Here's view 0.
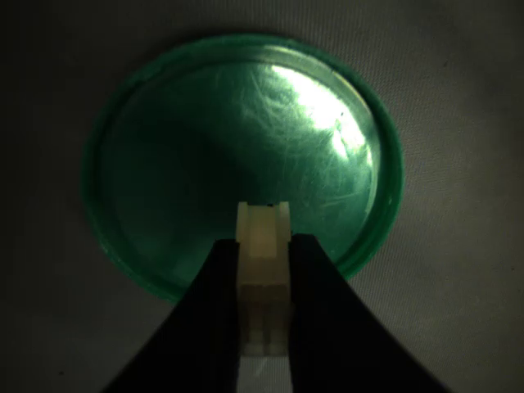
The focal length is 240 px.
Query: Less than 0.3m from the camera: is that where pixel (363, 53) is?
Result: yes
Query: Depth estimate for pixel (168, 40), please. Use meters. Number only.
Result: 0.095
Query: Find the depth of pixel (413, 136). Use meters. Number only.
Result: 0.112
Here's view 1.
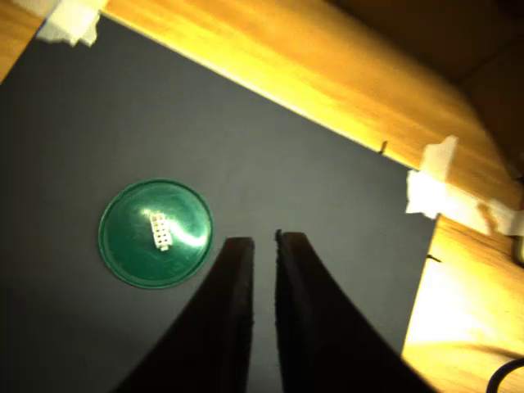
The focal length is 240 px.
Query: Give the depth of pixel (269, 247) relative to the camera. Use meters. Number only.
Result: 0.286
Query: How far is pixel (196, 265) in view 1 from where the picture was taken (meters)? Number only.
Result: 0.251
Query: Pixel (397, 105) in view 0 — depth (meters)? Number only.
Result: 0.110
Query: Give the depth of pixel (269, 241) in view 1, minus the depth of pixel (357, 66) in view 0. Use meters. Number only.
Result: 0.183
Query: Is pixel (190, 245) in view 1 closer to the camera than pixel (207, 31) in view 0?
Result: no
